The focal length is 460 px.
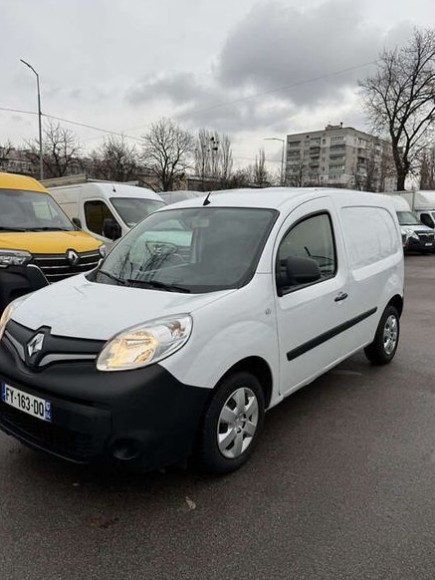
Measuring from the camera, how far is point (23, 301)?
3.37 m

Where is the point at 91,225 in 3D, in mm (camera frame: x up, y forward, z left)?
(1449, 10461, 2848)

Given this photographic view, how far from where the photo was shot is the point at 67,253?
6.48 metres

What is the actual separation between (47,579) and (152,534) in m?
0.54

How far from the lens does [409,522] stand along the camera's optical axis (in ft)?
8.40

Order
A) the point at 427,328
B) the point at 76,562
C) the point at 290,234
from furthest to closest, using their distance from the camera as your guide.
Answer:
the point at 427,328, the point at 290,234, the point at 76,562

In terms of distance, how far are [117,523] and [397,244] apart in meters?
4.23

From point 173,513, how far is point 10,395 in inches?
46.5

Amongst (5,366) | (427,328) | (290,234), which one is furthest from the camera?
(427,328)

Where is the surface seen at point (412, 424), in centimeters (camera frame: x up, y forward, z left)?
(-110, 379, -161)

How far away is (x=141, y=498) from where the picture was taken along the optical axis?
2.76 metres

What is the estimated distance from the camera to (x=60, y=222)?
7413 mm

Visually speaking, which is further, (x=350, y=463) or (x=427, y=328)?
(x=427, y=328)

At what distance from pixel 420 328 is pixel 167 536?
5.88m

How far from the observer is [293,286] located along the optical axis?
3402 mm

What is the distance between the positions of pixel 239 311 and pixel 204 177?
49.4 metres

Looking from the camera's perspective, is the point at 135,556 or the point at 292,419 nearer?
the point at 135,556

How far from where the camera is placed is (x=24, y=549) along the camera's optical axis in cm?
234

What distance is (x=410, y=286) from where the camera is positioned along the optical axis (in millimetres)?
11941

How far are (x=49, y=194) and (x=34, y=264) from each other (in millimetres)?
2127

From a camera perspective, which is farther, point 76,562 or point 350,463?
point 350,463

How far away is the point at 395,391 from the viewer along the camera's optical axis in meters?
4.51

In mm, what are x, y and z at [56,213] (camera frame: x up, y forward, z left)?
(1239, 7555, 2621)
